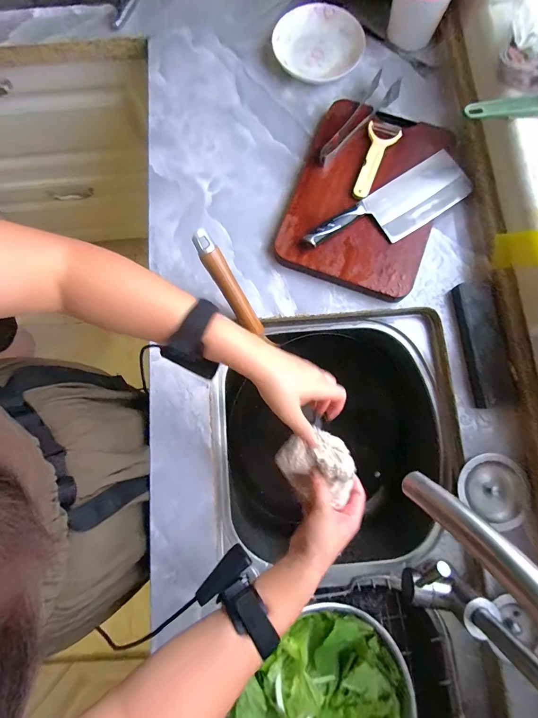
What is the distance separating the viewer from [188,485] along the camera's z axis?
1.680 feet

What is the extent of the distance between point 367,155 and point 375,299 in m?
0.255

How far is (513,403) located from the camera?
1.645 ft

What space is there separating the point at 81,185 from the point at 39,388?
987mm

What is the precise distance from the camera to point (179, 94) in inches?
26.07

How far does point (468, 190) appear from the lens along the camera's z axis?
1.887 ft

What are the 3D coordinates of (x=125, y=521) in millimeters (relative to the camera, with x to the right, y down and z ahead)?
(-189, 214, 434)

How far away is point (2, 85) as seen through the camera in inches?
30.09

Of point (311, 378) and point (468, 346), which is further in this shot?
point (468, 346)

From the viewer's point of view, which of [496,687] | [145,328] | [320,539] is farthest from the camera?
[496,687]

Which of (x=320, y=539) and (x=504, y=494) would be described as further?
(x=504, y=494)

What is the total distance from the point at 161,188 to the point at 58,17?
0.475 metres

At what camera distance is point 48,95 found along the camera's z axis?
0.802 meters

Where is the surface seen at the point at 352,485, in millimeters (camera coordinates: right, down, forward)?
(113, 170, 446)

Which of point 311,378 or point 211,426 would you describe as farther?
point 211,426

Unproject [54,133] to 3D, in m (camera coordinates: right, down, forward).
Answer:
(-0.593, -0.622, 0.914)

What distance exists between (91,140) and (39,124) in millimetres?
120

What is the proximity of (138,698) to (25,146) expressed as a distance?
49.43 inches

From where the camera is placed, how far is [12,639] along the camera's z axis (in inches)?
6.84

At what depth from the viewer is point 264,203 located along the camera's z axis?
59.8 cm

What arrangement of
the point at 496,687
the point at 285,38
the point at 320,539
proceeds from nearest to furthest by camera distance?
1. the point at 320,539
2. the point at 496,687
3. the point at 285,38

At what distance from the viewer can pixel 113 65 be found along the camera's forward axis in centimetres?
73.9

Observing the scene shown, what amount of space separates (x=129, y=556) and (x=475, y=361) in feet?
1.955
